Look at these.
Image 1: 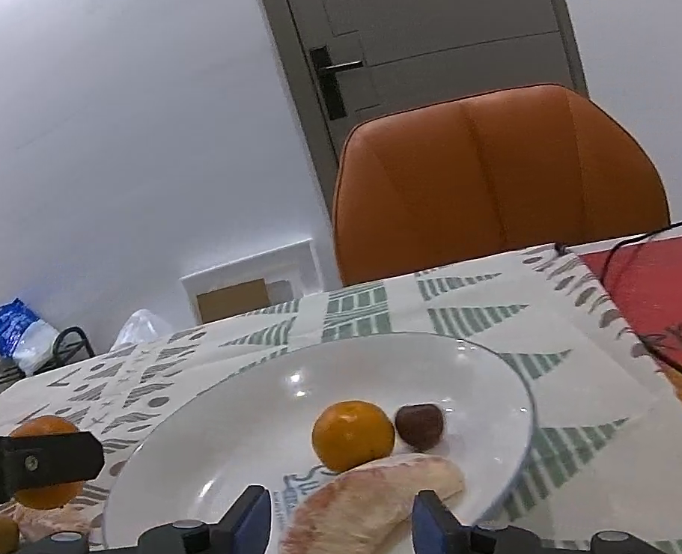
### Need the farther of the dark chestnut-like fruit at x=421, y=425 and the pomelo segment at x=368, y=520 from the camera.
Of the dark chestnut-like fruit at x=421, y=425 and the pomelo segment at x=368, y=520, the more remote from the camera is the dark chestnut-like fruit.

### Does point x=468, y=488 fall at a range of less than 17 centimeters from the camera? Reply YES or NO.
NO

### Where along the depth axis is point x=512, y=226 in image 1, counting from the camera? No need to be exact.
The camera is separated from point x=512, y=226 in image 1 by 79 centimeters.

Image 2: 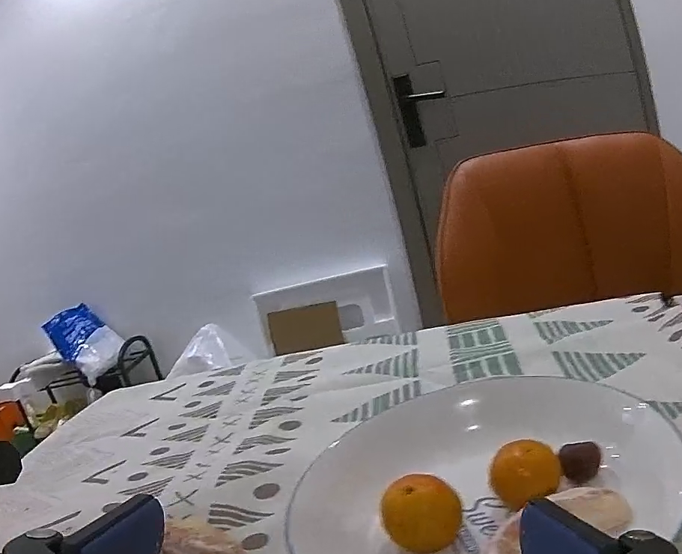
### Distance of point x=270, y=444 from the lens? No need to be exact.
Relative to the camera, point x=270, y=444 sits at a depth of 41 centimeters.

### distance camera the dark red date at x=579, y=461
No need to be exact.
Measured from the camera, the dark red date at x=579, y=461 is 27 centimeters away.

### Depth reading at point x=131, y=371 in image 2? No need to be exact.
The range from the camera to point x=131, y=371 in image 2 is 196 centimeters.

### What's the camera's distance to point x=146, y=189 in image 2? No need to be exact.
From the lens, point x=146, y=189 in image 2 is about 189 centimeters away.

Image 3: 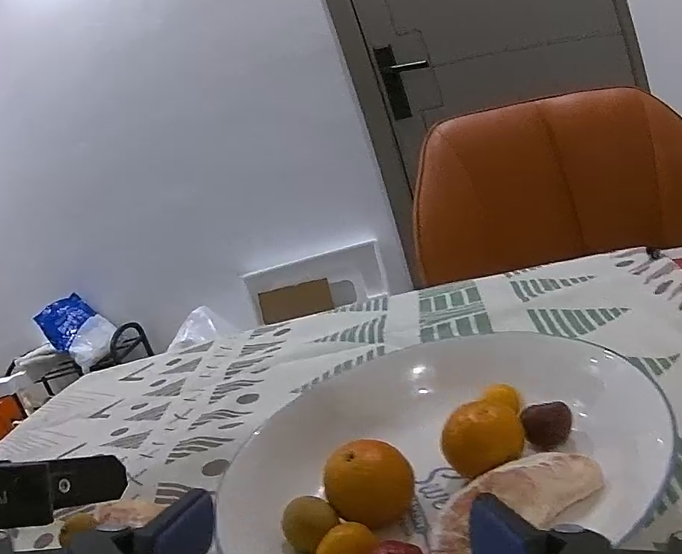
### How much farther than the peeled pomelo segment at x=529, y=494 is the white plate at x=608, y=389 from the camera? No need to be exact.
The distance from the camera to the white plate at x=608, y=389 exceeds that to the peeled pomelo segment at x=529, y=494 by 4 centimeters.

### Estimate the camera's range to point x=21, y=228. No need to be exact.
Seen from the camera, point x=21, y=228 lies at a depth of 199 centimeters.

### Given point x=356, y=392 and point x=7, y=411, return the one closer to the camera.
For point x=356, y=392 versus point x=7, y=411, closer to the camera is point x=356, y=392.

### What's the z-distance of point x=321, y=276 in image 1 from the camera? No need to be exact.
Relative to the camera, point x=321, y=276 in image 1 sits at a depth of 180 centimeters.

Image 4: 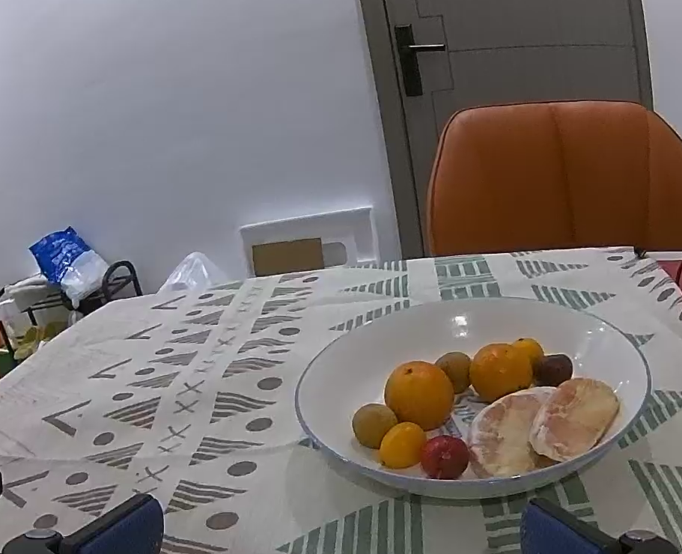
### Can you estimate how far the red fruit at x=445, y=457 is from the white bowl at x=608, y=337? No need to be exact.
The direct distance between the white bowl at x=608, y=337 and the red fruit at x=445, y=457 works out to 14 centimeters.

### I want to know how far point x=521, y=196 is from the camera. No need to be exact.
In this image, the depth of point x=521, y=196 is roughly 82 centimeters.

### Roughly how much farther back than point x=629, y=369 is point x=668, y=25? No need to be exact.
From the viewpoint, point x=668, y=25 is farther than point x=629, y=369 by approximately 102 centimeters.

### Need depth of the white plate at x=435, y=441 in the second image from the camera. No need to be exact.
The white plate at x=435, y=441 in the second image lies at roughly 33 centimeters from the camera.

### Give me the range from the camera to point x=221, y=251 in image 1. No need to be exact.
The camera sees point x=221, y=251 in image 1 at a depth of 183 centimeters.

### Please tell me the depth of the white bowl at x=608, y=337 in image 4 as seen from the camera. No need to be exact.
From the look of it, the white bowl at x=608, y=337 in image 4 is 33 centimeters from the camera.

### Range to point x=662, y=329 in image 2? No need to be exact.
Relative to the camera, point x=662, y=329 in image 2 sits at a depth of 42 centimeters.

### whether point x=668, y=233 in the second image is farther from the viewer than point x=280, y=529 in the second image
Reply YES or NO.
YES

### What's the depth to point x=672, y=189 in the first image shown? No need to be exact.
The distance between the lens and point x=672, y=189 in the first image shown is 121 centimeters.

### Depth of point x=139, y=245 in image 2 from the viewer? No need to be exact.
The z-distance from the camera to point x=139, y=245 in image 2 is 195 centimeters.

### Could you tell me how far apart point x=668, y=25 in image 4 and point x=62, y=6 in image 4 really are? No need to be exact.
Measured point to point, point x=668, y=25 in image 4 and point x=62, y=6 in image 4 are 204 centimeters apart.

